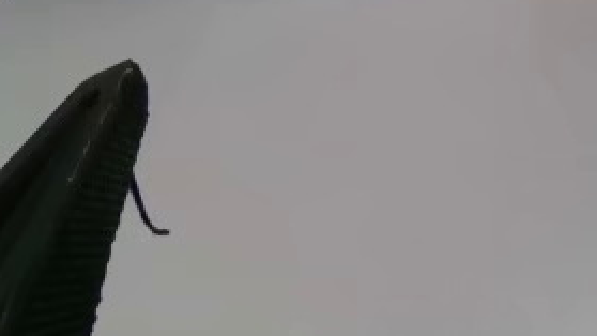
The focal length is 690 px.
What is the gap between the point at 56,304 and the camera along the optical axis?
3.32 inches

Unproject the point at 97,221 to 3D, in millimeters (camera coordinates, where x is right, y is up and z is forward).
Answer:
(-27, -7, 97)

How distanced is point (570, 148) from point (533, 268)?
77 millimetres

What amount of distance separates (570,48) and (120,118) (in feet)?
1.142

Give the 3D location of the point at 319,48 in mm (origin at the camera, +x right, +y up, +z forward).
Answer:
(14, 74, 424)

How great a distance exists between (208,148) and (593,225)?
0.196 m

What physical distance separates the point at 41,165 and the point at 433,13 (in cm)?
37.8

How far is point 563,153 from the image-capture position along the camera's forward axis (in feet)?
1.106

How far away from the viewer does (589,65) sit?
38.2 centimetres

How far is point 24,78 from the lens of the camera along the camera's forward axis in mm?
440

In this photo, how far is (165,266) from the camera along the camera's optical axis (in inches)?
12.63

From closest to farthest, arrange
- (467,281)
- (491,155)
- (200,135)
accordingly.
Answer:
(467,281) → (491,155) → (200,135)

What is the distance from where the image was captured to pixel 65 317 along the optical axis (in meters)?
0.087

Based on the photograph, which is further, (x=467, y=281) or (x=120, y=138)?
(x=467, y=281)

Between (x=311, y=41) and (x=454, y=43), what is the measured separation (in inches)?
3.51

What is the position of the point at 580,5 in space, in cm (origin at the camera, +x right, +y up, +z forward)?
(18.0, 10.4, 42.3)

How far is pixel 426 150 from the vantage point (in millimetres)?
350

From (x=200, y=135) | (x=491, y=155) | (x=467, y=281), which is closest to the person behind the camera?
(x=467, y=281)

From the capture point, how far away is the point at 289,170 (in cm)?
35.4

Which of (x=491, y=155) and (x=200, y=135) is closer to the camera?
(x=491, y=155)

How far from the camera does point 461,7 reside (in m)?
0.437

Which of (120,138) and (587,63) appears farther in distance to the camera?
(587,63)

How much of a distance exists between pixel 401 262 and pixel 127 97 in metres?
0.214
